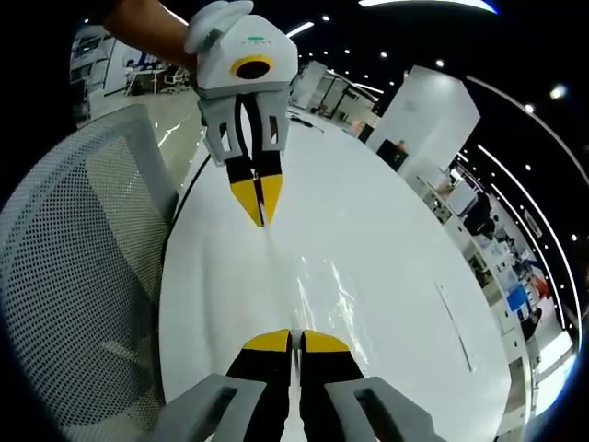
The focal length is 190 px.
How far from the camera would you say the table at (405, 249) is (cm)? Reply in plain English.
Somewhere near 46.4 centimeters.
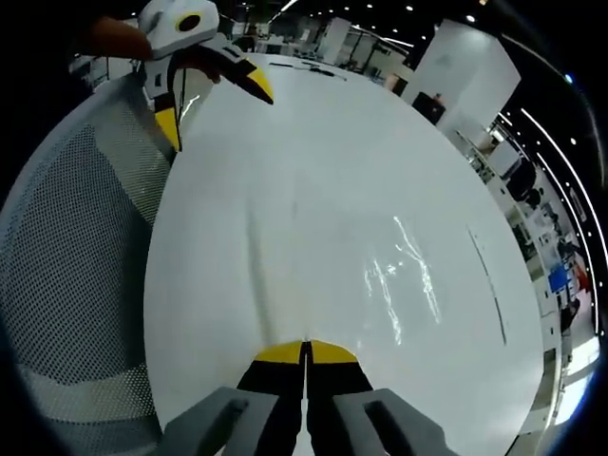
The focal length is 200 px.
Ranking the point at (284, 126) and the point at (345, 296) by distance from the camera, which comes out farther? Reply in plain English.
The point at (284, 126) is the more distant one.
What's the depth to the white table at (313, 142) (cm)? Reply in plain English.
It's 32.8 centimeters away.
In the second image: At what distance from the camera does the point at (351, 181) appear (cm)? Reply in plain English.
Looks like 29.7 centimeters.
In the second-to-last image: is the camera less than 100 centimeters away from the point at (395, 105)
no
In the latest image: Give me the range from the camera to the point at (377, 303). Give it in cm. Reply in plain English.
It's about 20.3 centimeters away.
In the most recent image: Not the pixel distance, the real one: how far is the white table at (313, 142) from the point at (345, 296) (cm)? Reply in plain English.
The distance is about 26.9 centimeters.
